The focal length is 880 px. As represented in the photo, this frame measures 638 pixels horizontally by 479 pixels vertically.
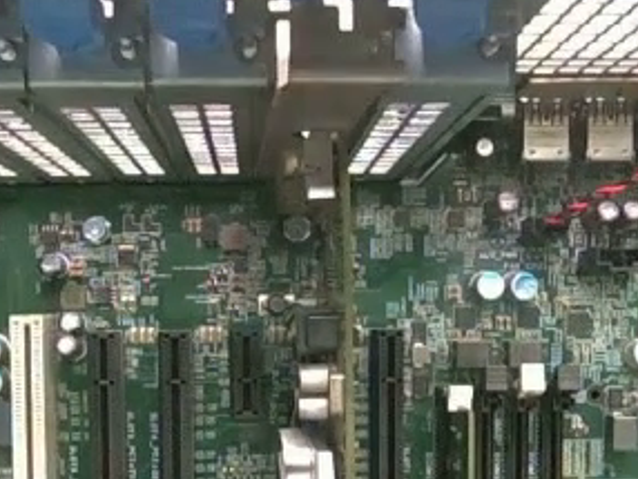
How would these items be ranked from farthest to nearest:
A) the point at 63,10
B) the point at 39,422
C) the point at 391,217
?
the point at 391,217, the point at 39,422, the point at 63,10

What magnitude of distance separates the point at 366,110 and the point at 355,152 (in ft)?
0.151

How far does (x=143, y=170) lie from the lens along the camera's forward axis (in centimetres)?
23.5

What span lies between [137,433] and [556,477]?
4.87 inches

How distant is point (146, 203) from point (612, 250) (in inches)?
5.27

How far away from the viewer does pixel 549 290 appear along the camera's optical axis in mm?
263

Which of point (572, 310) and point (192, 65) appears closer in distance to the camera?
point (192, 65)

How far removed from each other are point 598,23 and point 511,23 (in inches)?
1.72

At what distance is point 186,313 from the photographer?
255 millimetres

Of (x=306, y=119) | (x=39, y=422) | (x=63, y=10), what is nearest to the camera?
(x=63, y=10)

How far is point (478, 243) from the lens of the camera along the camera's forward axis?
10.33 inches

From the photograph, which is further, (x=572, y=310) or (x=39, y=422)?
(x=572, y=310)

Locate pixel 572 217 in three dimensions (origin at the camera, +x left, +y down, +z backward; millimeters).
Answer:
(-68, -5, -242)

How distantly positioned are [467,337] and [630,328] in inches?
1.91

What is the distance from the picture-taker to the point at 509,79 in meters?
0.156

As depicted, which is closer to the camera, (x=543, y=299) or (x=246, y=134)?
(x=246, y=134)

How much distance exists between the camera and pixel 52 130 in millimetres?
184

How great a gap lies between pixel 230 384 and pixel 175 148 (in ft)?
0.253

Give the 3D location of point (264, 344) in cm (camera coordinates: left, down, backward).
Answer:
(1.6, 3.1, -25.4)

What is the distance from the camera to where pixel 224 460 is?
0.252m

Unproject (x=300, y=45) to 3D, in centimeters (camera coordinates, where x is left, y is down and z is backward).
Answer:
(0.3, -3.2, -15.1)

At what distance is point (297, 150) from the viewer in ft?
0.657

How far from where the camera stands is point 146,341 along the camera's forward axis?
0.254 metres
